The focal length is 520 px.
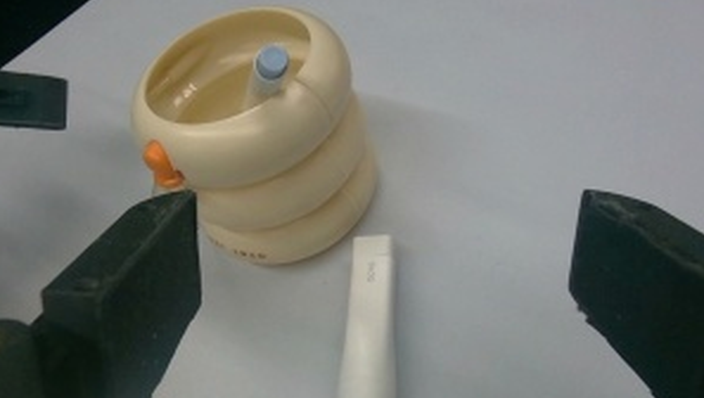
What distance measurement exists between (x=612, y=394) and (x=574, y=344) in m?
0.022

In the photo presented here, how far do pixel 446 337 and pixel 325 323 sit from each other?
0.057 metres

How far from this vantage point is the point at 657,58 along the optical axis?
0.301 metres

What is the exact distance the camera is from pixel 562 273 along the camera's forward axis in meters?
0.236

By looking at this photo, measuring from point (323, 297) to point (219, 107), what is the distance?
0.113 m

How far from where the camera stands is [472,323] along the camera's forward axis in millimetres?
231

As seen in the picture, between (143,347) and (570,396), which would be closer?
(143,347)

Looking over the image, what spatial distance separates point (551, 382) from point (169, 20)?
418 millimetres

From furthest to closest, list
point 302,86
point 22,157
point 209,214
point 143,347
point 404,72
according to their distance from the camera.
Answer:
point 22,157, point 404,72, point 209,214, point 302,86, point 143,347

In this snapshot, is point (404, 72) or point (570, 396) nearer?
point (570, 396)

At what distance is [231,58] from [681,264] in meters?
0.235

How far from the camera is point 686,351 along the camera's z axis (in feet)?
0.238

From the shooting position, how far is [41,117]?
0.241 meters

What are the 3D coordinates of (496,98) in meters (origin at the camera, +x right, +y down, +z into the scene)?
(0.086, -0.060, 0.309)

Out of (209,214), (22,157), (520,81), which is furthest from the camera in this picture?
(22,157)

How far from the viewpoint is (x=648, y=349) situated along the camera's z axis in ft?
0.264

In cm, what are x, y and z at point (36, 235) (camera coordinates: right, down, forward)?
(-20.2, 2.4, 32.3)

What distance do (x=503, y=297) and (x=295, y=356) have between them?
0.099 metres

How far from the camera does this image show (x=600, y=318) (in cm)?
9.1

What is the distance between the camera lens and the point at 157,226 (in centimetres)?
8.1

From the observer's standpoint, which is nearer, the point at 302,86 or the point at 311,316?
the point at 302,86

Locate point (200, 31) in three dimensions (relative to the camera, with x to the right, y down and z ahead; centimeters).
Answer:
(-7.4, -8.2, 24.8)

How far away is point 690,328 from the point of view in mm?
72
